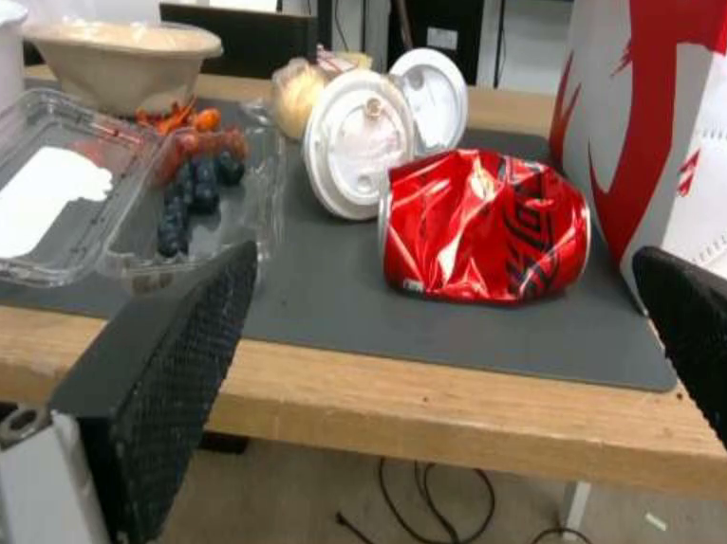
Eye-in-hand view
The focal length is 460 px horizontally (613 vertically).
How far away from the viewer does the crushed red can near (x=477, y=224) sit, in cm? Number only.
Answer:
30.7
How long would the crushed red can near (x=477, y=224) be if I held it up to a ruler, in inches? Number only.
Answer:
5.3
